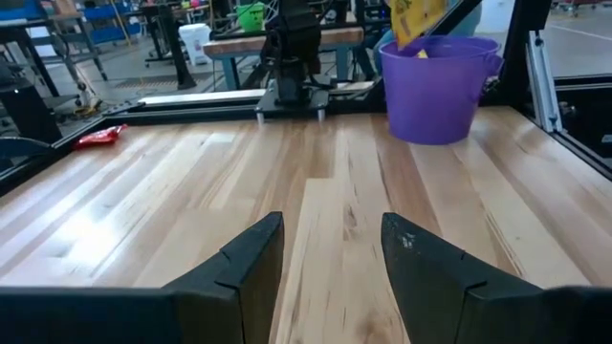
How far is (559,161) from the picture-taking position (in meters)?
0.350

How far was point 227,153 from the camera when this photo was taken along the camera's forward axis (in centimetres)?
45.7

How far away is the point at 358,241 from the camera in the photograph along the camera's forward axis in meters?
0.277

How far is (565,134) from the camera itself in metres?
0.401

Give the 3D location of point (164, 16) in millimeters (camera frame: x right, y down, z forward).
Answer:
(-1913, -2114, 4110)

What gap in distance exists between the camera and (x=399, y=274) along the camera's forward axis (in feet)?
0.287

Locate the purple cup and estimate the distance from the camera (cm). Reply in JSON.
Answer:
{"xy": [439, 86], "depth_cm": 36.2}

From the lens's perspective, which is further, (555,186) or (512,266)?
(555,186)

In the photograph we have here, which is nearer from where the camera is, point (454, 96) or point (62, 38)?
point (454, 96)

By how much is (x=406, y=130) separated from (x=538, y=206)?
0.590 ft

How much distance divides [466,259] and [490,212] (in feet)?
0.855

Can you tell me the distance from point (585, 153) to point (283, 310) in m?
0.389

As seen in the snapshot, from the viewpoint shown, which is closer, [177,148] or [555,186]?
[555,186]

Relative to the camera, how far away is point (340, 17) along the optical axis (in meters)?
1.645

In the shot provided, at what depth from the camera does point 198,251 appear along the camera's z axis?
0.940 ft

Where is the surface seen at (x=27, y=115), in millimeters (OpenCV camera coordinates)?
(-2412, -511, 2635)

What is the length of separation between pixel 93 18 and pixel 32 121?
9.941ft

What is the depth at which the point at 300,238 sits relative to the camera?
0.946 feet
